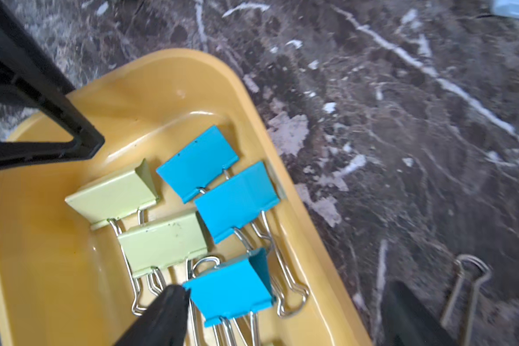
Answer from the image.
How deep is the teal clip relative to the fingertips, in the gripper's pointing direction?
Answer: 2.2 in.
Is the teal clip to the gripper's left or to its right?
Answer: Left.
